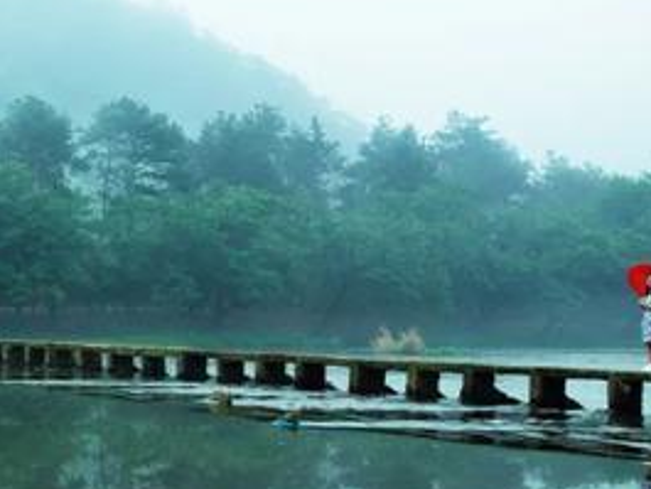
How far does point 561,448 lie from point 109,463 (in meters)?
6.77

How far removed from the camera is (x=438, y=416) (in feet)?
88.1

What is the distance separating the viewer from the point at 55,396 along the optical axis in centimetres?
3018

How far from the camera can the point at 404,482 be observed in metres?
16.6

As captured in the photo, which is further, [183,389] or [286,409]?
[183,389]

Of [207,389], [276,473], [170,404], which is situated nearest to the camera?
[276,473]

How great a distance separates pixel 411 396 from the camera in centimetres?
3164

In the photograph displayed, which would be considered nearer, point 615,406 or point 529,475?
point 529,475

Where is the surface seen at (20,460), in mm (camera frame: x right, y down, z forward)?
(-3854, 2752, 17914)

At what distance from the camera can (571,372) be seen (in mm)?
28601

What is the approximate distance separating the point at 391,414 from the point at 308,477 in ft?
34.2

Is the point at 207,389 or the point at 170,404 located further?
the point at 207,389

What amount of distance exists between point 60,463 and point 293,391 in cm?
1671

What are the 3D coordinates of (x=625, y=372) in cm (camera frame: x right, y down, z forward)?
(552, 237, 2756)

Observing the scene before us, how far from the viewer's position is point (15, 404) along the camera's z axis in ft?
90.8

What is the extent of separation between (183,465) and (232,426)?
18.6 feet

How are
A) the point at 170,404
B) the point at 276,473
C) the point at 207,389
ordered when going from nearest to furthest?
the point at 276,473, the point at 170,404, the point at 207,389

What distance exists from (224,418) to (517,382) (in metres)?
24.3

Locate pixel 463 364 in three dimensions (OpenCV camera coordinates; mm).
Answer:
(2850, 2520, 30672)

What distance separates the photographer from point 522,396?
131 feet

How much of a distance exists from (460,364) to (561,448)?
32.2 ft

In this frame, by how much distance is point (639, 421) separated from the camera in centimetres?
2689

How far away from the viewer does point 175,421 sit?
24.5m
